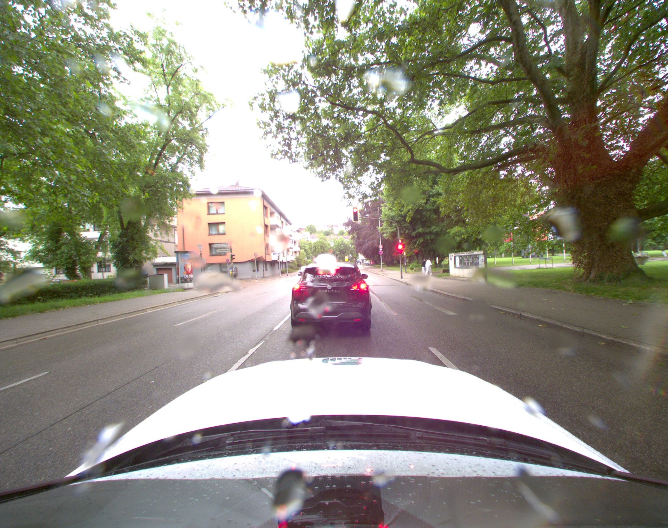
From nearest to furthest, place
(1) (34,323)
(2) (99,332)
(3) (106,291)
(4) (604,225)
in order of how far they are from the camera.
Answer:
(2) (99,332) < (1) (34,323) < (4) (604,225) < (3) (106,291)

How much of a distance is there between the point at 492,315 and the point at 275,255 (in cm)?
3563

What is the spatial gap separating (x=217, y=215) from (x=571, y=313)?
118ft

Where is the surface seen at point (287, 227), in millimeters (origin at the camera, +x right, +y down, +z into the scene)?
(-11377, -7664, 55268)

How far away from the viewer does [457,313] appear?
24.5 feet

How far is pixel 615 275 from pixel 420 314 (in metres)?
7.80

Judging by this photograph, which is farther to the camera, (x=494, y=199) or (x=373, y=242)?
(x=373, y=242)

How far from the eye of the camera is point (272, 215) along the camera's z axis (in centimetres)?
4380

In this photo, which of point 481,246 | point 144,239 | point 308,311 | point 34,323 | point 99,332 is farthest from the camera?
point 481,246

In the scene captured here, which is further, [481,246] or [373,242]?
[373,242]

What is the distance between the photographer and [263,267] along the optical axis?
117ft

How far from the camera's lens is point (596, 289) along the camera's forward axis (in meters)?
8.33

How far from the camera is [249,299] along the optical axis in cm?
1203

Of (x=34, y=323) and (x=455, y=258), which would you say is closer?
(x=34, y=323)

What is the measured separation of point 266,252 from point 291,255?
17950 millimetres

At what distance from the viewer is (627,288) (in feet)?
26.0

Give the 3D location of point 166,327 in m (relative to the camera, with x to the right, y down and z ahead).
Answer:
(-4.86, 1.79, 7.06)

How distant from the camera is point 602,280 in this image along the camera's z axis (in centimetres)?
932

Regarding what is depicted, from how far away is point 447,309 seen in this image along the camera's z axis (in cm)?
814

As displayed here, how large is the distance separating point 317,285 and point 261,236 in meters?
30.7

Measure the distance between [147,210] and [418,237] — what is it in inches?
1129

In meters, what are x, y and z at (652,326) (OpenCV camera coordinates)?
(6.02, 1.22, 4.80)

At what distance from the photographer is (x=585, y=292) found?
835 centimetres
